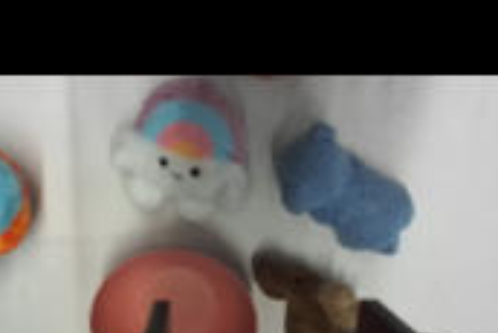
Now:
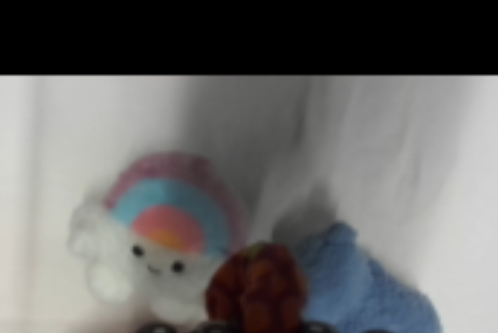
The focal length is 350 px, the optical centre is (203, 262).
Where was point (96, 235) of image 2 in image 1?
[131, 152]
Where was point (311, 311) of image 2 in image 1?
[300, 195]
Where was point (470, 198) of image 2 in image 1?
[439, 95]
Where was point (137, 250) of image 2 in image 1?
[163, 161]
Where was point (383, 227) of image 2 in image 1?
[364, 129]
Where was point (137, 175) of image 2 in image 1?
[157, 99]
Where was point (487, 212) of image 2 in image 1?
[456, 107]
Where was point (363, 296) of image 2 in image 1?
[345, 184]
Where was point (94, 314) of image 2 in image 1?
[133, 225]
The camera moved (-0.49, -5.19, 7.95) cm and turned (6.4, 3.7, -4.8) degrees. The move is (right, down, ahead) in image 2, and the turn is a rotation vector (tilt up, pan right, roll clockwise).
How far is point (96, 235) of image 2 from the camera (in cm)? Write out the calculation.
Same point in image 1: (131, 152)
Lens distortion: small
With the camera's turn undone = (131, 152) rotated by (-6.4, -3.7, 4.8) degrees = (117, 186)
Parallax in y = 186 − 235 = -49 px
Pixels from centre = 186 − 262 = -76 px
Depth = (focal length × move down − pixels from centre × move ahead) / parallax = (350 × (-5.19) − (-76) × 7.95) / (-49) = (-1816.5 − (-604.2)) / (-49) = -1212.3 / (-49) = 24.7 cm
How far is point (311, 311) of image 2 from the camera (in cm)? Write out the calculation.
Same point in image 1: (300, 195)
Lens distortion: small
With the camera's turn undone = (300, 195) rotated by (-6.4, -3.7, 4.8) degrees = (278, 243)
Parallax in y = 243 − 311 = -68 px
Pixels from centre = 243 − 262 = -19 px
Depth = (focal length × move down − pixels from centre × move ahead) / parallax = (350 × (-5.19) − (-19) × 7.95) / (-68) = (-1816.5 − (-151.05)) / (-68) = -1665.45 / (-68) = 24.5 cm
